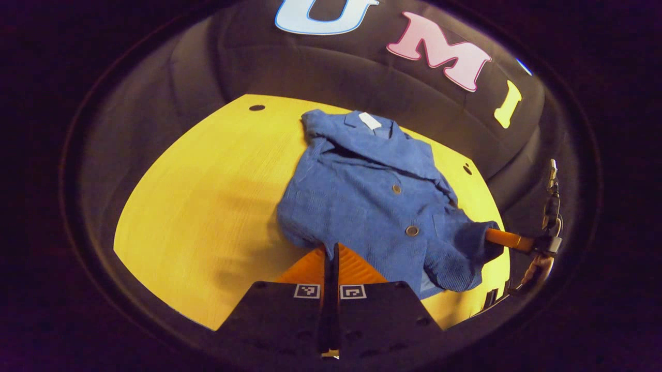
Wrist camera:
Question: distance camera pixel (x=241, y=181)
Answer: 260 mm

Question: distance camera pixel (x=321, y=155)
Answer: 322 mm

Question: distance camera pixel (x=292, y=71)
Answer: 399 mm

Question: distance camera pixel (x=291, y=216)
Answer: 226 mm

